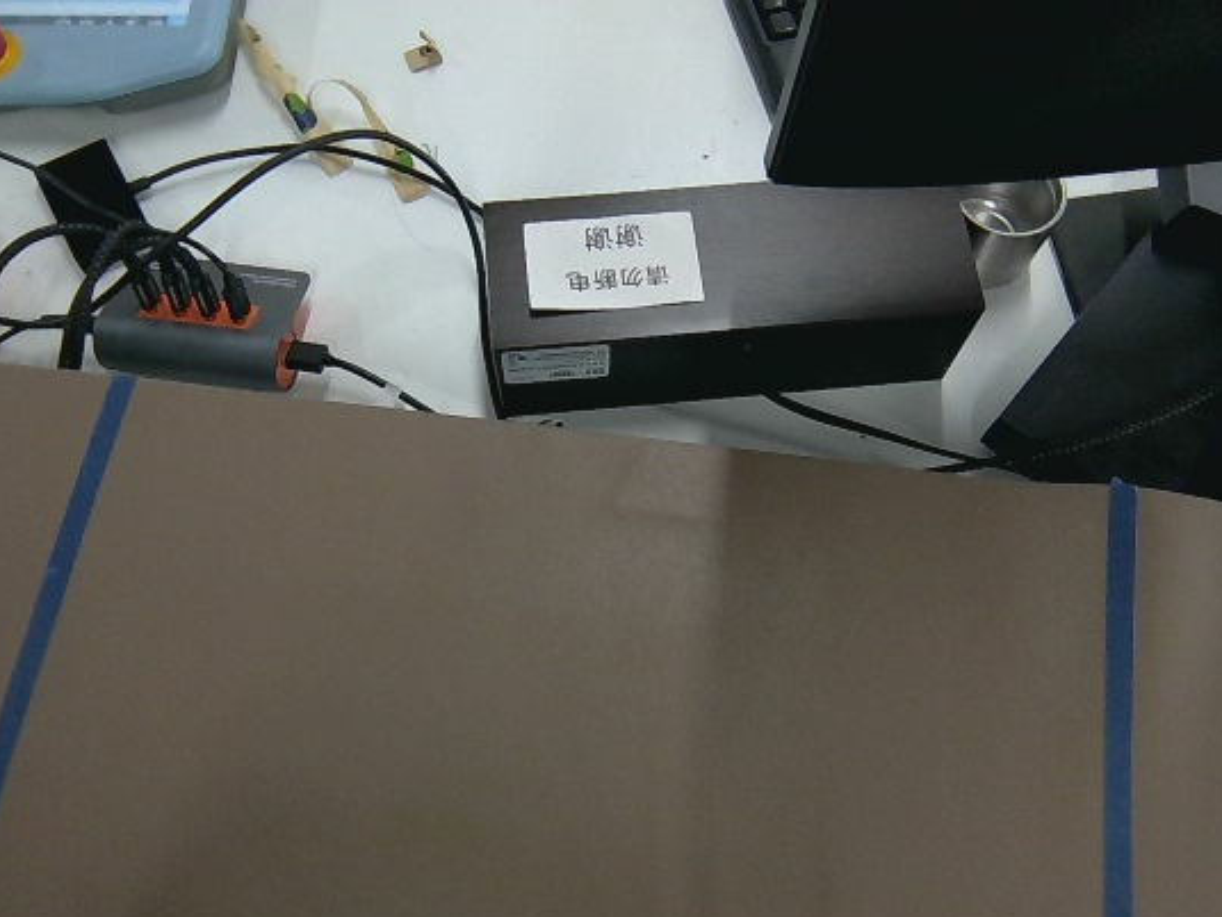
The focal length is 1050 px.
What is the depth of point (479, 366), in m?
0.546
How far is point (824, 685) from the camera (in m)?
0.389
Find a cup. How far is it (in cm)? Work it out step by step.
Location: (1011, 215)
Opposite edges: (971, 240), (1059, 218)
Span in pixels = sqrt((1059 - 971)^2 + (240 - 218)^2) = 91 px
Physical span: about 4.5 cm
Depth = focal length * physical span / span in pixels = 1050 * 4.5 / 91 = 51.9 cm
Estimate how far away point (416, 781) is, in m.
0.377
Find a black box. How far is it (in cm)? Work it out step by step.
Location: (833, 286)
Opposite edges: (492, 310), (974, 273)
Span in pixels = sqrt((974 - 492)^2 + (310 - 273)^2) = 483 px
Physical span: about 22.3 cm
Depth = focal length * physical span / span in pixels = 1050 * 22.3 / 483 = 48.5 cm
